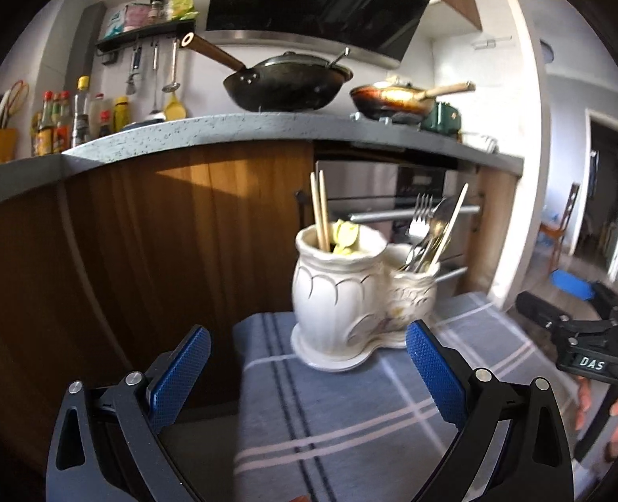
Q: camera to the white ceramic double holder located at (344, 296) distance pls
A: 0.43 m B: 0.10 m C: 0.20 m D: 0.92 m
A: C
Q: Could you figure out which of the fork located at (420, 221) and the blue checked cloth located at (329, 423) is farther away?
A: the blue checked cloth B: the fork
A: B
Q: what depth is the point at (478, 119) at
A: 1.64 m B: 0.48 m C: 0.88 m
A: C
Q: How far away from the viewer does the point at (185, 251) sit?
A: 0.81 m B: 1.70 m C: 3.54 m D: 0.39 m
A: D
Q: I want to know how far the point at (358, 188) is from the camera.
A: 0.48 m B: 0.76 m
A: A
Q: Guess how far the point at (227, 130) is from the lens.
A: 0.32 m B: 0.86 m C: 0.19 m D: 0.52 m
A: A
